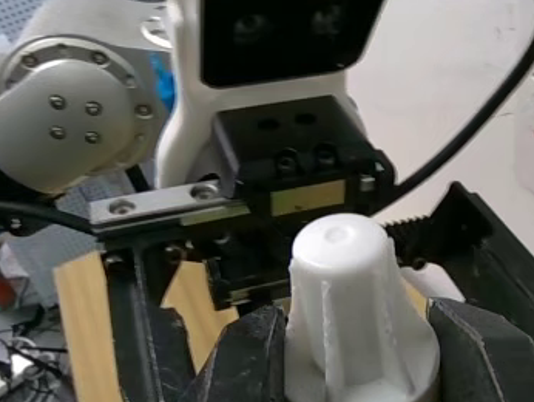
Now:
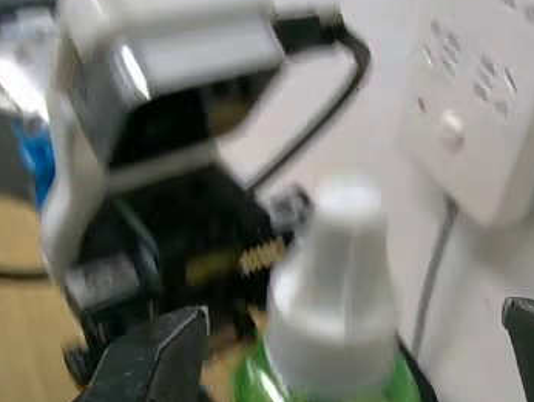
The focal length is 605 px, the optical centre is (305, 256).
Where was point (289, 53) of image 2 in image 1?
moved
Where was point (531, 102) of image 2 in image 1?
out of view
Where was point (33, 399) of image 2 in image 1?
out of view
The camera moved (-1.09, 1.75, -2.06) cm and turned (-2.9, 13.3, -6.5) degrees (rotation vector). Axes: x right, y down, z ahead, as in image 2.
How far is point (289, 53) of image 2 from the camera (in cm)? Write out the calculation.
In image 1: it moved, so can't triangulate
Depth by eye ≈ 14.7 cm
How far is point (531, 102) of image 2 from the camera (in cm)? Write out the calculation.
In image 1: out of view, so can't triangulate
Depth by eye ≈ 24.4 cm
